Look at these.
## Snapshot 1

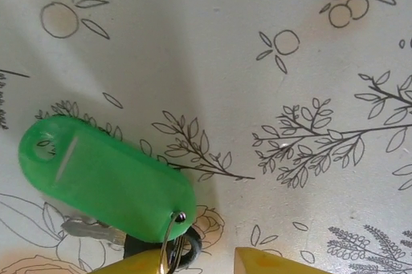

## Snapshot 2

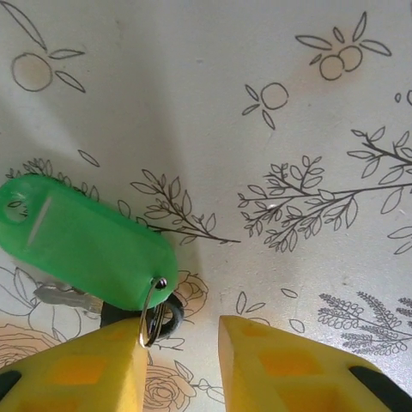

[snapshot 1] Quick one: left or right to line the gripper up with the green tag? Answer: left
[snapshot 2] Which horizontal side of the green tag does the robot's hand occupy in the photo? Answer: right
